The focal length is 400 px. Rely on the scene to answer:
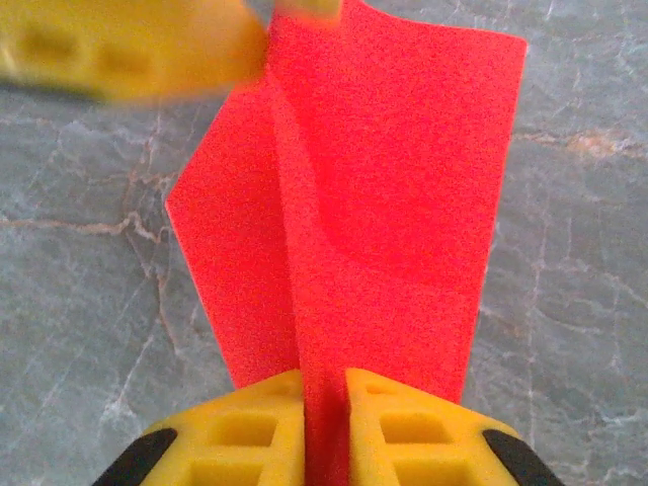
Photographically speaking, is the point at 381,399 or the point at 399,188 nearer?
the point at 381,399

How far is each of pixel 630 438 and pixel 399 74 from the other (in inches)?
4.96

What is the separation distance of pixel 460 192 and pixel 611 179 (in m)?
0.051

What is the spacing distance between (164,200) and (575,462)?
0.133m

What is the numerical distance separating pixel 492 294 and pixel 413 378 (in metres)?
0.034

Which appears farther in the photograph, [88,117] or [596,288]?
[88,117]

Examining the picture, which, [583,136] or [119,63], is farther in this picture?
[583,136]

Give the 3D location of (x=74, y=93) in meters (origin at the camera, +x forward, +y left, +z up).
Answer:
(0.075, 0.049, 0.028)

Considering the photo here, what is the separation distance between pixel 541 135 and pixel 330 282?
8.9 centimetres

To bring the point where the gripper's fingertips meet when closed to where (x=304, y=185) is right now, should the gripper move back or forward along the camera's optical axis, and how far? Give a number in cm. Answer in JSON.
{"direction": "forward", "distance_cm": 3.0}

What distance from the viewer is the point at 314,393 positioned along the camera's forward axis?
85 millimetres

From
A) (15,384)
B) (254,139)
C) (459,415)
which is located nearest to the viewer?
(459,415)

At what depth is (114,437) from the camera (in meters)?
0.098

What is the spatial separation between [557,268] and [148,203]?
125mm

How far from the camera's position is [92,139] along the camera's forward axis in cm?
13.3

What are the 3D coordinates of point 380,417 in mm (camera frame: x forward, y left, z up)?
(68, -9, -31)

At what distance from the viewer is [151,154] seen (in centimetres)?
13.1

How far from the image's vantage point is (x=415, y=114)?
0.132 m

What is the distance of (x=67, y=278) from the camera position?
0.114 m

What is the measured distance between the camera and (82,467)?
0.313 feet

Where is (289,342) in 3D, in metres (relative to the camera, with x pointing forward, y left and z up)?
(0.105, 0.010, -0.027)

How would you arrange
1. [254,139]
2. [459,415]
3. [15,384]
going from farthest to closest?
[254,139] → [15,384] → [459,415]

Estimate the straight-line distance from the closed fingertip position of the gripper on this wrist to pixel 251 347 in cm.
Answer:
2.5

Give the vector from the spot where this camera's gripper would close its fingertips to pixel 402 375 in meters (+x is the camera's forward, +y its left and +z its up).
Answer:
(0.008, -0.019, 0.000)

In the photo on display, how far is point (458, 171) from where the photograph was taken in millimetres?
125

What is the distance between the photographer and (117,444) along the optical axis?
0.097 metres

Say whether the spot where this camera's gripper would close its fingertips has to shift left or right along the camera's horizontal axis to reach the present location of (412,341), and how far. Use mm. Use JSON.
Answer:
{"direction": "right", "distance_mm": 22}
